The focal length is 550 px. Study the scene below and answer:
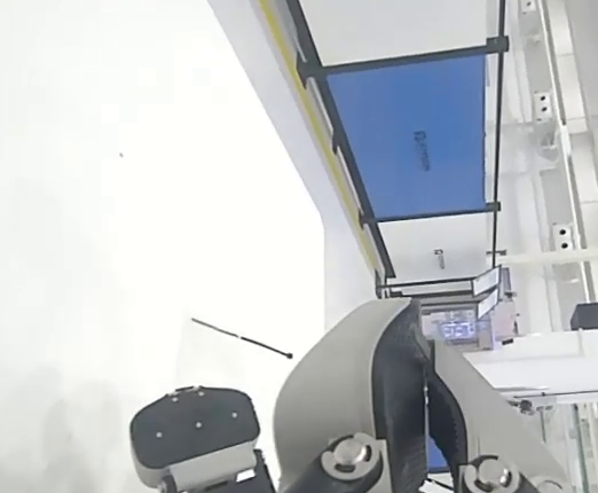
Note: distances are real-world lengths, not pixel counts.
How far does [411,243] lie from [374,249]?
0.273 meters

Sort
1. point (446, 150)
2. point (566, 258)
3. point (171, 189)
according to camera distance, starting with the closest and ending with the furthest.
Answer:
point (171, 189), point (446, 150), point (566, 258)

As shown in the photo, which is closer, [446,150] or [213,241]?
[213,241]

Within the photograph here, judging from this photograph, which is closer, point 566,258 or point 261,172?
point 261,172

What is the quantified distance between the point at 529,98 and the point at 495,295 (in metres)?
2.455

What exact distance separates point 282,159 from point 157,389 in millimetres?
354

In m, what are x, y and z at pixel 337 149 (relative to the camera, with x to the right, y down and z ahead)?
(0.240, -0.539, 3.098)

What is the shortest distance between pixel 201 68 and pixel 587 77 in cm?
563.0

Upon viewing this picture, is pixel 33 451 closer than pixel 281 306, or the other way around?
pixel 33 451

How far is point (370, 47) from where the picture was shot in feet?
8.436

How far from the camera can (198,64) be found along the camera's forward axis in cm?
49.1

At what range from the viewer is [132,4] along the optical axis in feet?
1.366

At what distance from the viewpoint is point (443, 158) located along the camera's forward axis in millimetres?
2894

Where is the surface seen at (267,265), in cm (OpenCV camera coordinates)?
(-3.1, 2.3, 57.8)

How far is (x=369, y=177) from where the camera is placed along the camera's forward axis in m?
3.146

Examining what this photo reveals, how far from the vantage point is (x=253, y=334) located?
0.527 meters

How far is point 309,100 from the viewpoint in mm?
2870

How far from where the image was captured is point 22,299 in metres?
0.283

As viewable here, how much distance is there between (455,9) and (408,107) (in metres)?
0.520

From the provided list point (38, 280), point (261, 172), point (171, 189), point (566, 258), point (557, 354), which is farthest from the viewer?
point (566, 258)

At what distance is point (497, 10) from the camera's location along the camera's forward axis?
228.0 centimetres

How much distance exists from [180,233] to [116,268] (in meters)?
0.082

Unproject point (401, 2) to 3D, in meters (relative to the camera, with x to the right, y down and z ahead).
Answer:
(0.462, -1.035, 2.381)
